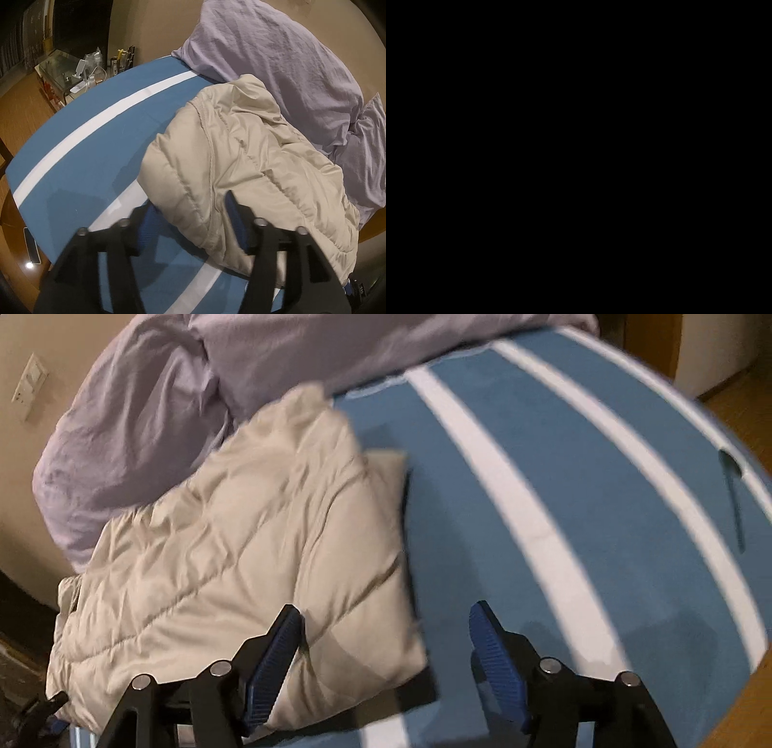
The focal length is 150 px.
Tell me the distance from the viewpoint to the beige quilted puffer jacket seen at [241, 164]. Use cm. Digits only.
13.3
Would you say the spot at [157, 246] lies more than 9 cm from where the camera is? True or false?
true
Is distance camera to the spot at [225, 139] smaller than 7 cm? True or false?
false
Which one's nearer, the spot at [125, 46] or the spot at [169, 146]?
spot at [169, 146]
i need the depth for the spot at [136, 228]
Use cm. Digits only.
6.9
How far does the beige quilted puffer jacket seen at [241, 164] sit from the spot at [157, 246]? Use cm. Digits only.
12.9
